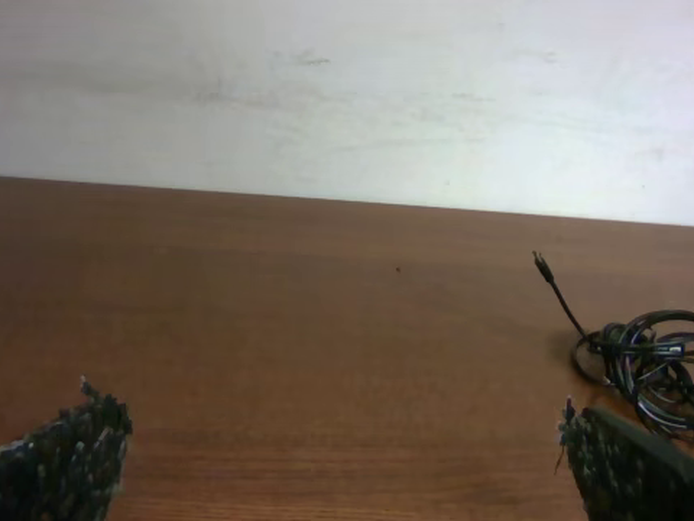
**How far off is the spot at (104, 204) from whoever took this picture?**
56.6 centimeters.

**How distant is the pale wall located at (357, 87) from the spot at (78, 47)?**
32.5 centimeters.

**The pale wall located at (357, 87) — depth?**
56.2 centimeters.

**Is the spot at (603, 54) farther from the camera than the spot at (151, 358), or is it the other way around?**
The spot at (603, 54).

**From the viewpoint of this shot, is the spot at (78, 47) under 30 centimeters away?**
No.

**Give me the depth of the spot at (317, 262).**
48.4 centimeters.

**What's the distance to the spot at (524, 142) from the camera position?**
58.9 centimeters.

**need distance the spot at (151, 358) to the spot at (524, 142)**
49.3 centimeters.

